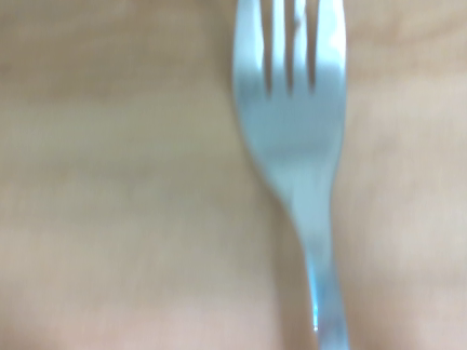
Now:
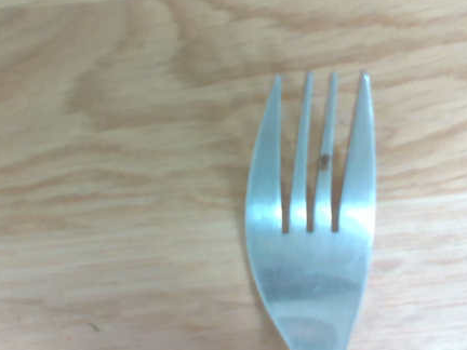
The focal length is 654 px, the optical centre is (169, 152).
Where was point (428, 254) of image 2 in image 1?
[425, 133]
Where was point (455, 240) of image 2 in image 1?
[449, 121]
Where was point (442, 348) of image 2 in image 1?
[434, 215]
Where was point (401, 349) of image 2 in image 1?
[398, 214]
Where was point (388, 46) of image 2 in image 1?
out of view
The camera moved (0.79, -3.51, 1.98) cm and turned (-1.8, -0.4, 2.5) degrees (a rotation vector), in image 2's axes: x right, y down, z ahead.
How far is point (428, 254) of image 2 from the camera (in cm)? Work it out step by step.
Match in image 1: (425, 133)
Lens distortion: small
Without the rotation = (425, 133) rotated by (1.8, 0.4, -2.5) degrees = (429, 101)
Disparity in y = 101 - 254 = -153 px
Pixels from centre = 101 - 152 = -51 px
Depth = (focal length * move down - pixels from centre * move ahead) / disparity = (654 * (-3.51) - (-51) * 1.98) / (-153) = (-2295.54 - (-100.98)) / (-153) = -2194.56 / (-153) = 14.3 cm
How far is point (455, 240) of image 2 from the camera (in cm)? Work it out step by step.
Match in image 1: (449, 121)
Lens distortion: small
Without the rotation = (449, 121) rotated by (1.8, 0.4, -2.5) degrees = (453, 88)
Disparity in y = 88 - 240 = -152 px
Pixels from centre = 88 - 152 = -64 px
Depth = (focal length * move down - pixels from centre * move ahead) / disparity = (654 * (-3.51) - (-64) * 1.98) / (-152) = (-2295.54 - (-126.72)) / (-152) = -2168.82 / (-152) = 14.3 cm
